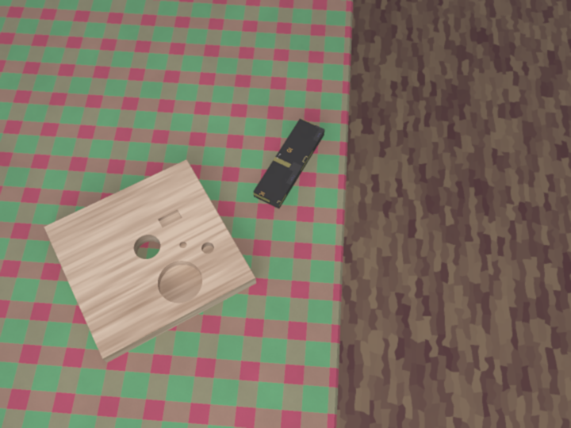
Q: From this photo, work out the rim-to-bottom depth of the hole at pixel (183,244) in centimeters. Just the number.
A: 0.4
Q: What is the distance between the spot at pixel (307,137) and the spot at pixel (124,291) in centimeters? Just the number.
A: 22.1
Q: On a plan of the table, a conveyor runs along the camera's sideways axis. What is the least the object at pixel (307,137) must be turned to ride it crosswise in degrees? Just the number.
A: 28
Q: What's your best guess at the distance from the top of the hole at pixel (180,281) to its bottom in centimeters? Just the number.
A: 1.0
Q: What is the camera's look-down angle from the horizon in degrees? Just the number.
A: 64
